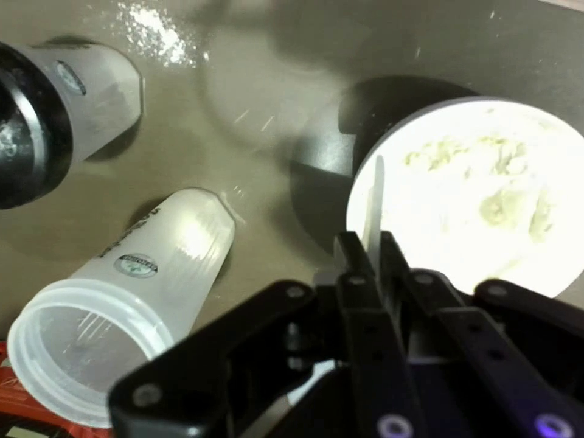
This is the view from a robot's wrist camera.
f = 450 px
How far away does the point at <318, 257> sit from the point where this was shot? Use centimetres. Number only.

40.7

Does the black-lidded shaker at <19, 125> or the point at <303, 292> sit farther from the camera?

black-lidded shaker at <19, 125>

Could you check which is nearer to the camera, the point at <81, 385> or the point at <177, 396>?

point at <177, 396>

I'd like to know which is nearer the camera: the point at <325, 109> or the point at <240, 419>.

point at <240, 419>

